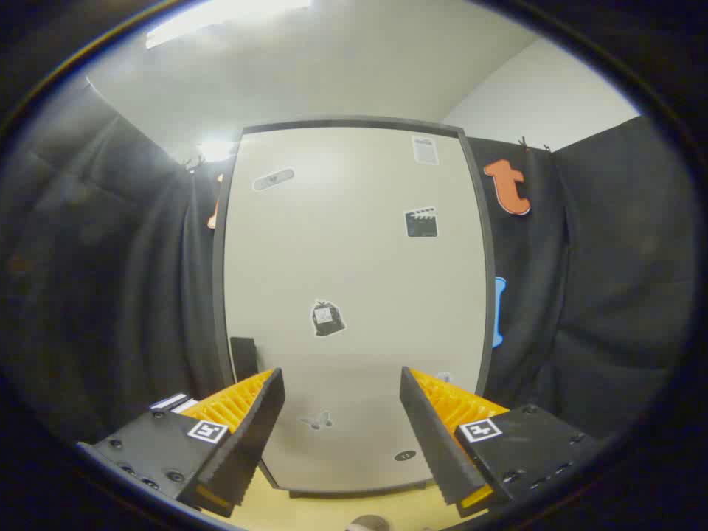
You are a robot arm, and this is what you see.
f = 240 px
Between point (288,278) and the shoe cabinet at pixel (351,294), what's the distance?
A: 13.0 cm B: 7.9 cm
=> B: 7.9 cm
Tell me the distance from the viewpoint to the shoe cabinet at pixel (351,294).
A: 141.6 cm B: 48.8 cm C: 28.7 cm D: 83.2 cm
=> C: 28.7 cm
Can you measure point (301,240) to point (315,266)?
A: 4.1 cm B: 7.7 cm
=> A: 4.1 cm
